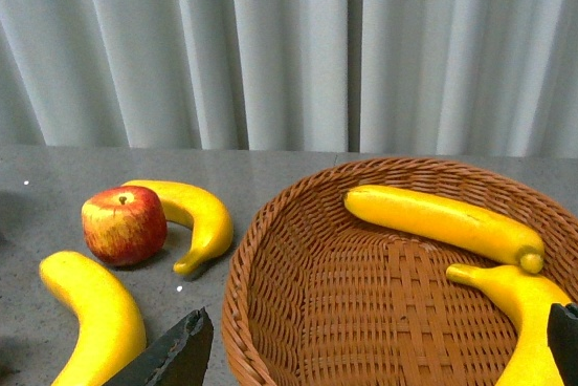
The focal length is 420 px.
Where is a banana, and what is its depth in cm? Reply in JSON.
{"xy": [471, 228], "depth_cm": 35.8}
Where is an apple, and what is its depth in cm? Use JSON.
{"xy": [125, 223], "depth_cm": 36.4}
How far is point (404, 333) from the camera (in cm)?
30.3
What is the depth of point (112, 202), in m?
0.368
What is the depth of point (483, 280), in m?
0.325
